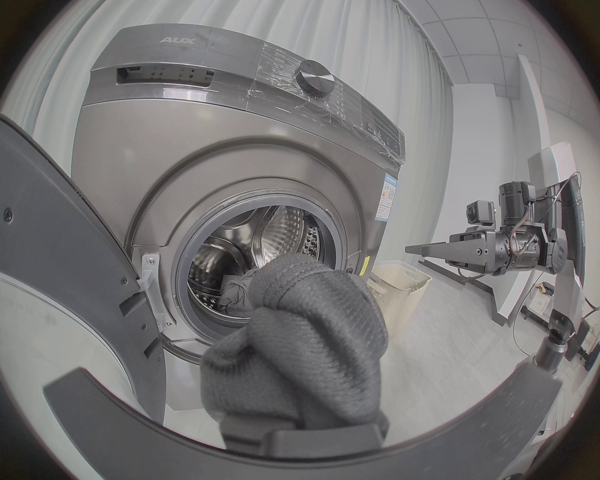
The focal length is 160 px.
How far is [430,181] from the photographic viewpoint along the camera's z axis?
136.8 centimetres

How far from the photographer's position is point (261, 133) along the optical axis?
0.17m

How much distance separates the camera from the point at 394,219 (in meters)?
1.20

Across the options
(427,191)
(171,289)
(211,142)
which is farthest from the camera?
(427,191)

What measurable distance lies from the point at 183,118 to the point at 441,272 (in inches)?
109.84

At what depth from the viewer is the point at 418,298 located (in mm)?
722

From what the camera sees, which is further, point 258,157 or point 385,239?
point 385,239

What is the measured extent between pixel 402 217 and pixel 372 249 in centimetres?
115.4

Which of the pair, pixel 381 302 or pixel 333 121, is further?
pixel 381 302

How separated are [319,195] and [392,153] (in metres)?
0.20

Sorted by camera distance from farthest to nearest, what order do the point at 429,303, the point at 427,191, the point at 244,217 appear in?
the point at 427,191
the point at 429,303
the point at 244,217

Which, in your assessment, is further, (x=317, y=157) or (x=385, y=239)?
(x=385, y=239)

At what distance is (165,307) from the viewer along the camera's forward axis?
184 mm

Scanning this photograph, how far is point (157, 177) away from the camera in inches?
5.30

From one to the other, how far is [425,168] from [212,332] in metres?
1.89

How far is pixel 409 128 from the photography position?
937mm

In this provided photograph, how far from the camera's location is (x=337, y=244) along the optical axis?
0.32 meters

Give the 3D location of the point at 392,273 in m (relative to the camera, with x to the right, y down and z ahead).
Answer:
(0.581, 0.214, 0.919)

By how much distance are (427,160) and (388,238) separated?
908mm

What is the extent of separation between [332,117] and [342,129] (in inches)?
1.07

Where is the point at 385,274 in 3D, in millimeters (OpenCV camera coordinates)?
(515, 213, 895)

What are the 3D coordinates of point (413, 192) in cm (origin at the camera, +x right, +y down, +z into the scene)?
(102.0, -42.3, 123.4)

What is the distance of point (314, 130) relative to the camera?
7.98 inches
